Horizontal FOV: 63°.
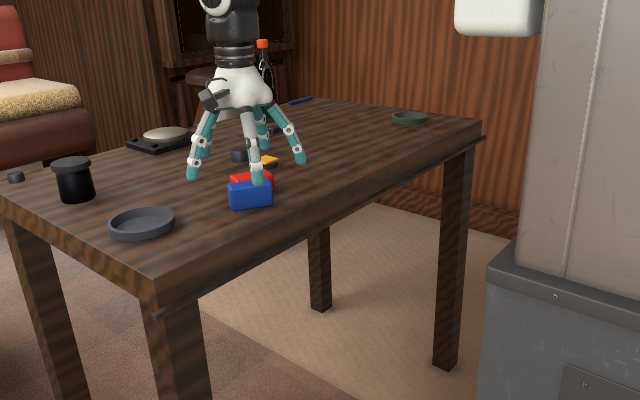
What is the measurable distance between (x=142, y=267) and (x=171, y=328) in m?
0.10

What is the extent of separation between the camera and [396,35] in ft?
8.37

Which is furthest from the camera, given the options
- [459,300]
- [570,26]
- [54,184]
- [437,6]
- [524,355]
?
[437,6]

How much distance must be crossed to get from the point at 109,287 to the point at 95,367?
1.669 feet

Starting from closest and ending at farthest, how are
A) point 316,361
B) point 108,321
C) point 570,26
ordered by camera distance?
point 570,26 → point 316,361 → point 108,321

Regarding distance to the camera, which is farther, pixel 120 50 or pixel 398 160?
pixel 120 50

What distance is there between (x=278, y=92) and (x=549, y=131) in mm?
2496

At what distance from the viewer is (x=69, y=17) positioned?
2.58 metres

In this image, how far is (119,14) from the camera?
2.28 meters

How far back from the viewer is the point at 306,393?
5.073 feet

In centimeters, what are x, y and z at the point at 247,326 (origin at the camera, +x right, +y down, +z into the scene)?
(-26.5, 46.2, 189.1)

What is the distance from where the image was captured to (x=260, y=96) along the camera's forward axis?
0.77 metres

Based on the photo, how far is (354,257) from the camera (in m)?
2.34

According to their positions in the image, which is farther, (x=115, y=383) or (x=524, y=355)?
(x=115, y=383)

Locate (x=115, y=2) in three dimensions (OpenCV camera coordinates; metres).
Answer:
(-0.898, -0.868, 2.274)

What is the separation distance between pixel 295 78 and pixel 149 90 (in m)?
1.01

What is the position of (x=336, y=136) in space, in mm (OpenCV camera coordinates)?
(40, -155, 1263)

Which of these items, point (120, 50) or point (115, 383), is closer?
point (115, 383)

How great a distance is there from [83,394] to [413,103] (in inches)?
77.44

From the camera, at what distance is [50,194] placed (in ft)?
3.18

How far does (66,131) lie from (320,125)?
1866mm

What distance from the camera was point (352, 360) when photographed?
5.579 ft

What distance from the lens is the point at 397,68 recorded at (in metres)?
2.61
